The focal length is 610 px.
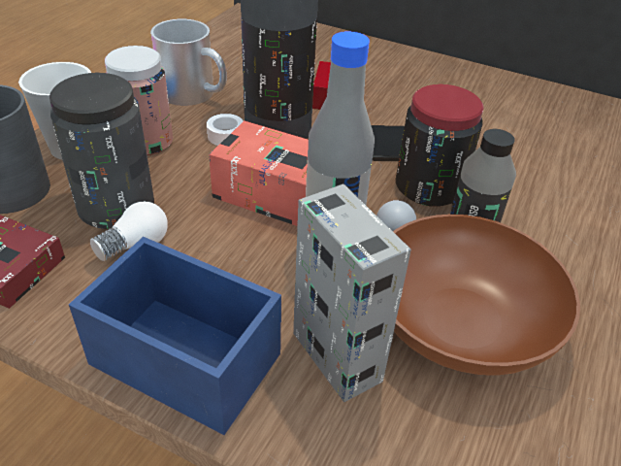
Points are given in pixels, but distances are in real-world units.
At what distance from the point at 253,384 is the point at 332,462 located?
8.9 cm

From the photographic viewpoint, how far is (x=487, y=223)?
607 mm

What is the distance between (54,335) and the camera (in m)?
0.546

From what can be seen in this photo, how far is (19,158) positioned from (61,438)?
92.2 cm

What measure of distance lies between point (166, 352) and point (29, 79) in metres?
0.433

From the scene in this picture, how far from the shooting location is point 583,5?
864 millimetres

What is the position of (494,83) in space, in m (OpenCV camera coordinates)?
(0.280, -0.229, 0.932)

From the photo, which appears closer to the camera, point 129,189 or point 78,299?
point 78,299

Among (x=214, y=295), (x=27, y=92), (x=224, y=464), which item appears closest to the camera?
(x=224, y=464)

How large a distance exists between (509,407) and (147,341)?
0.988ft

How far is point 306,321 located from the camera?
1.709 ft

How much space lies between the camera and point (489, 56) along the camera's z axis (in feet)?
3.178

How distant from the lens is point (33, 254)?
0.578 metres

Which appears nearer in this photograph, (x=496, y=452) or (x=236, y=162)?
(x=496, y=452)

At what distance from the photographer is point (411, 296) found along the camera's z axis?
59.1 centimetres

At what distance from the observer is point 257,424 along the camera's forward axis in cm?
48.9

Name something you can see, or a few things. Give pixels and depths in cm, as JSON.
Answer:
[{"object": "jar", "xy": [101, 146], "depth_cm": 57.6}, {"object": "bottle", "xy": [343, 123], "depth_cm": 51.9}, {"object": "box", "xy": [261, 171], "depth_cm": 64.0}]

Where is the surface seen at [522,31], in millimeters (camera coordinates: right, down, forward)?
(320, -304, 923)
